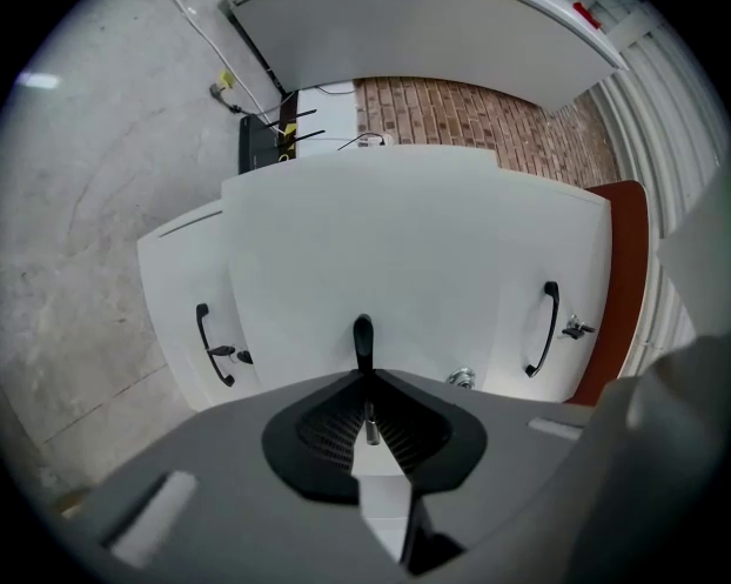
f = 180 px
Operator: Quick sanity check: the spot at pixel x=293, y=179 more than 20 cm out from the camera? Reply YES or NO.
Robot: NO
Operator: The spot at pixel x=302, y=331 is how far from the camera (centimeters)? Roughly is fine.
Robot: 13 cm
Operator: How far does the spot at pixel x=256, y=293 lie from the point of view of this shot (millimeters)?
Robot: 127 mm
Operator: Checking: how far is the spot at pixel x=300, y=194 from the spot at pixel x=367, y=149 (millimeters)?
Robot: 58 mm
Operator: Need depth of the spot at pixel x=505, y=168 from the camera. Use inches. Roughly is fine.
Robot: 24 in
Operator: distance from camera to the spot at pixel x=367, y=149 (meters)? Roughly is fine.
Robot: 0.11 m
